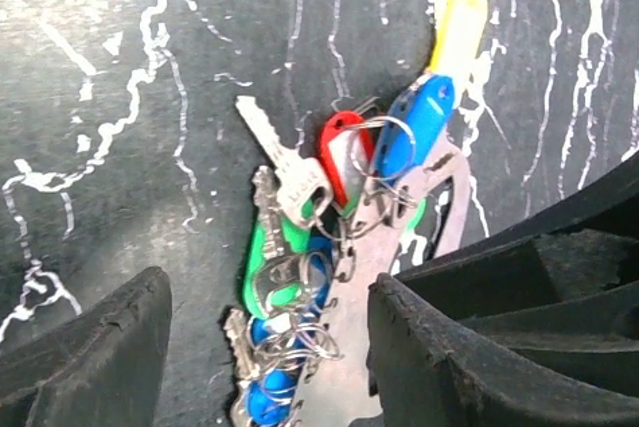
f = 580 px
(1) If the yellow tag near (463, 19) and the silver key near (304, 185) traded places in a tray, with the silver key near (304, 185) moving to where the yellow tag near (463, 19) is, which way in the image would the silver key near (304, 185) move, right or left?
A) right
B) left
Solution: A
(2) If this photo were printed on thin paper and viewed through the back against a light, would the yellow tag near (463, 19) appear to the right or left of the silver key near (304, 185)?
A) left
B) right
Solution: A
